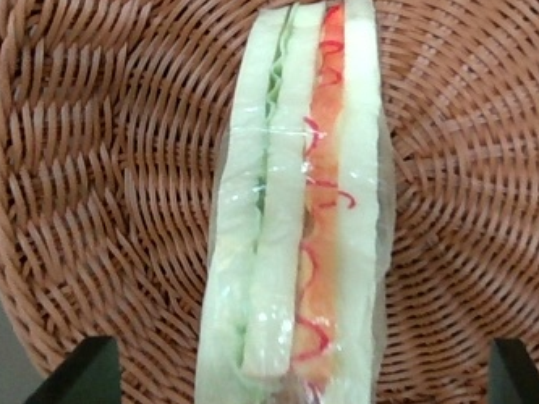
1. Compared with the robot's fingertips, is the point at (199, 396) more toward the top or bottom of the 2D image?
Bottom.
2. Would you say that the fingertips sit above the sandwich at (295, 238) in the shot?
No.
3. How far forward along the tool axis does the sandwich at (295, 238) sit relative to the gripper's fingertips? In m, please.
Around 0.021 m.
